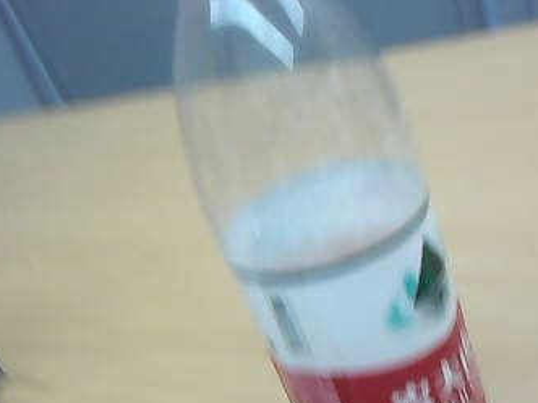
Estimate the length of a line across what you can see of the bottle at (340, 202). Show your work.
Physical size ≈ 5.9 cm
Opposite edges: (224, 251), (421, 168)
Size in pixels = √((421 − 224)² + (251 − 168)²) = 214 px
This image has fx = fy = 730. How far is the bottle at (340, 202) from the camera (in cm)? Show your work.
Distance from the camera = focal length × physical size ÷ size in pixels = 730 × 5.9 ÷ 214 = 20.1 cm
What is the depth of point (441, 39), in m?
1.893
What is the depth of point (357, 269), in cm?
19.4
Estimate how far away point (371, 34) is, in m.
1.974
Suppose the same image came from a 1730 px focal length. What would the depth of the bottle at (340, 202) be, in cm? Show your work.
Distance from the camera = focal length × physical size ÷ size in pixels = 1730 × 5.9 ÷ 214 = 47.7 cm
